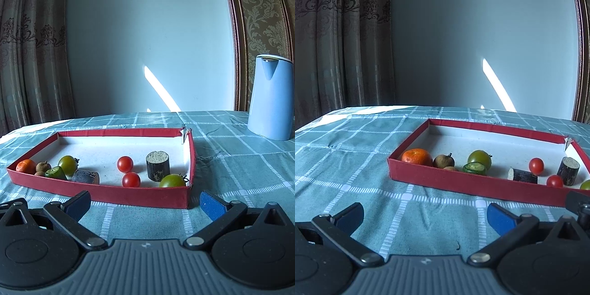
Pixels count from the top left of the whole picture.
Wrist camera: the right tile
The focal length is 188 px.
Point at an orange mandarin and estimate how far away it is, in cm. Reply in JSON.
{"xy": [416, 157], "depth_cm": 24.7}
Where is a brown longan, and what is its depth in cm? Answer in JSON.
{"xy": [443, 161], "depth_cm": 25.2}
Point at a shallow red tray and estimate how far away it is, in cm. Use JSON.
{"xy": [481, 187], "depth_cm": 21.3}
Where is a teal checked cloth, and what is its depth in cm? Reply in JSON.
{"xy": [313, 160], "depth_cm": 30.2}
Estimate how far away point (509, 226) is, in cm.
10.0
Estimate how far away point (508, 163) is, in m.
0.290
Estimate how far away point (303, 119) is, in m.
0.781
